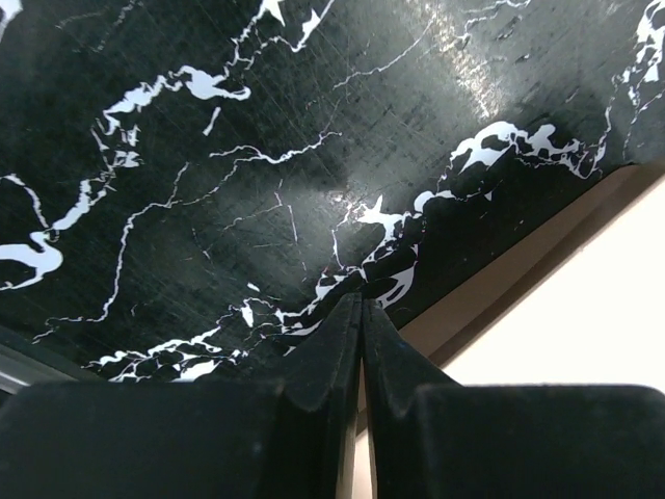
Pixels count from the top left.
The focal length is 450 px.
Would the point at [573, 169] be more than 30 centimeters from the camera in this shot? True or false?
false
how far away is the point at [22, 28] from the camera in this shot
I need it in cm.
14.3 centimeters, roughly.
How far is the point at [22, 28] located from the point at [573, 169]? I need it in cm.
The distance is about 20.1 centimeters.
